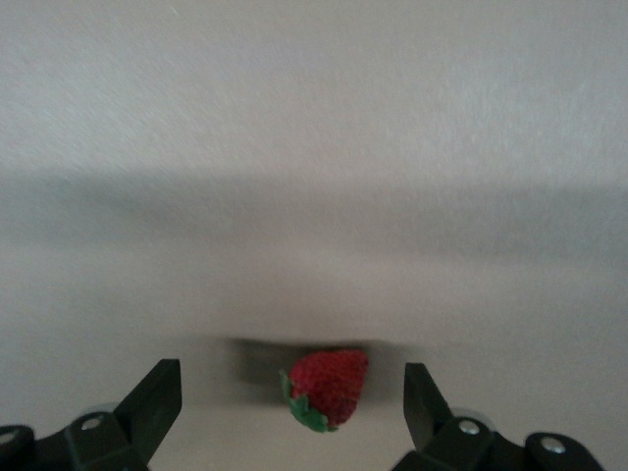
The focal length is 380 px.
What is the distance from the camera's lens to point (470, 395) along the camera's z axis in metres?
0.169

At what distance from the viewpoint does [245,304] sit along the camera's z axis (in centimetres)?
16.5

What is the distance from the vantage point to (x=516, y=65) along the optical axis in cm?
14.3

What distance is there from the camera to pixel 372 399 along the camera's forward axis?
0.562 feet

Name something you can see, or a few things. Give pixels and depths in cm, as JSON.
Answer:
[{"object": "central strawberry", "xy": [329, 386], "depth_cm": 14.8}]

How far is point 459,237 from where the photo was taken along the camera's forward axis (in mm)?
156

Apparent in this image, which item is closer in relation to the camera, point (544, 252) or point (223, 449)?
point (544, 252)

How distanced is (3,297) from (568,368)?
0.253 meters

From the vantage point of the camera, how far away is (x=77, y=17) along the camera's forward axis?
0.145 meters

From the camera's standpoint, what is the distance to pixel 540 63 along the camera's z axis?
5.61 inches

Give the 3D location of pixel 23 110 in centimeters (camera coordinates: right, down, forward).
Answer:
(-11.9, -5.2, 15.3)

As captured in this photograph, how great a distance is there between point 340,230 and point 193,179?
6.3 centimetres

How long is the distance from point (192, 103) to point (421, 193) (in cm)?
9.8

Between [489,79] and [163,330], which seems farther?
[163,330]

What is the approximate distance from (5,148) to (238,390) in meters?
0.142

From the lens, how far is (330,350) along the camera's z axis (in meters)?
0.167

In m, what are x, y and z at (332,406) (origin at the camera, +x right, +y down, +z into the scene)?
(0.006, 0.065, 0.148)
